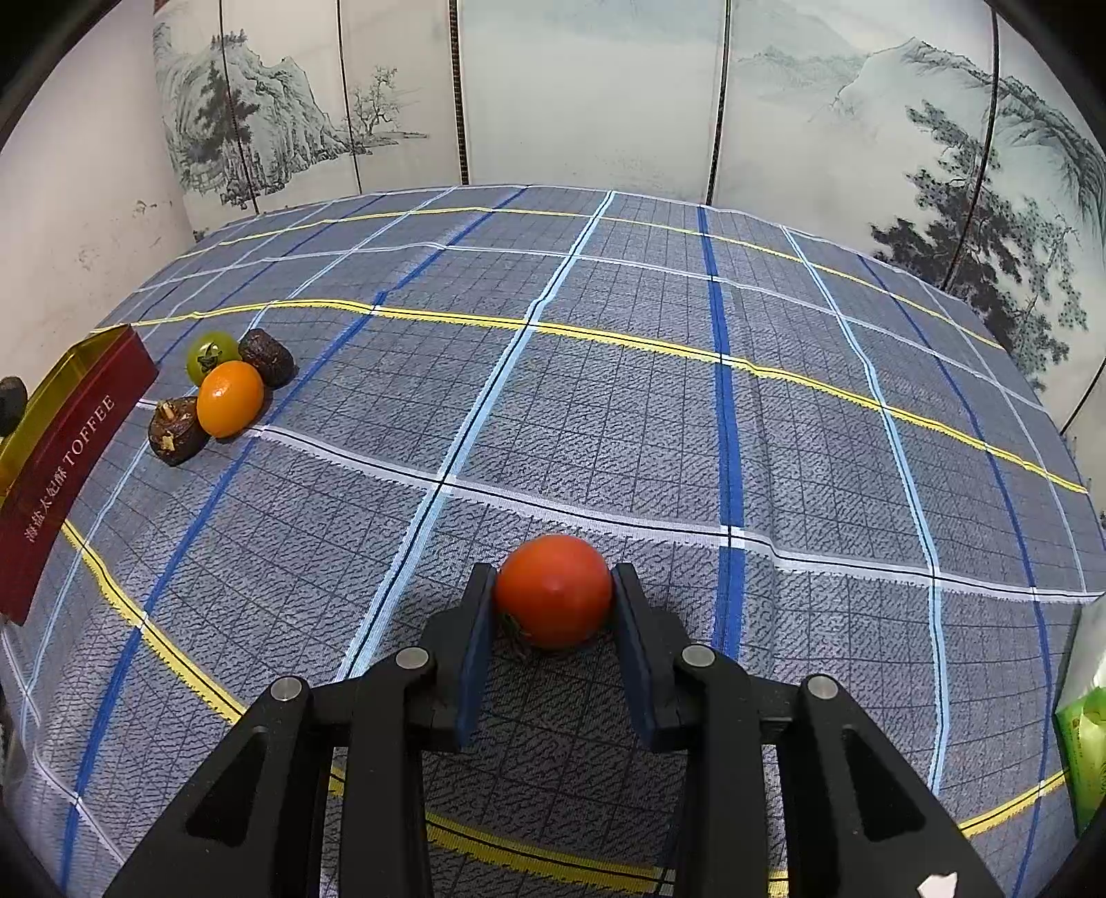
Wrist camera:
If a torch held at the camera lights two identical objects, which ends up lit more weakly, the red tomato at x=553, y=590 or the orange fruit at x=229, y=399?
the orange fruit
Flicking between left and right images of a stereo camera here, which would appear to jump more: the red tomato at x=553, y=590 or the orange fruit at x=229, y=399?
the red tomato
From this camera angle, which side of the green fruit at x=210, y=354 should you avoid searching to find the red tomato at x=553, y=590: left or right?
left
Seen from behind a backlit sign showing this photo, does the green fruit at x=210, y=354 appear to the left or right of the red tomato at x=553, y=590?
right
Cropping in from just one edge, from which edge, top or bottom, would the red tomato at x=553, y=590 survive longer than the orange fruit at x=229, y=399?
top
